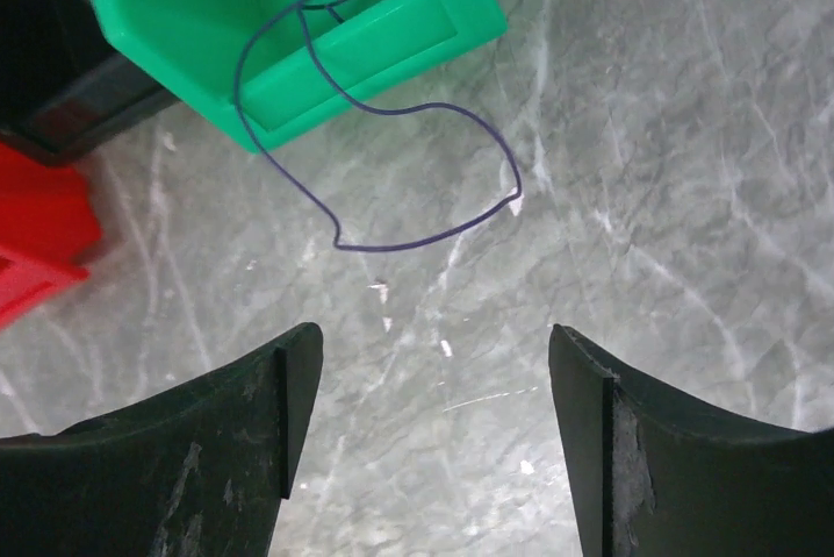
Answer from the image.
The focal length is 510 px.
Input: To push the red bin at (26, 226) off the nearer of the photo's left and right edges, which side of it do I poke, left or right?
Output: right
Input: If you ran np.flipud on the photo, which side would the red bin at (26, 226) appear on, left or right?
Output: left
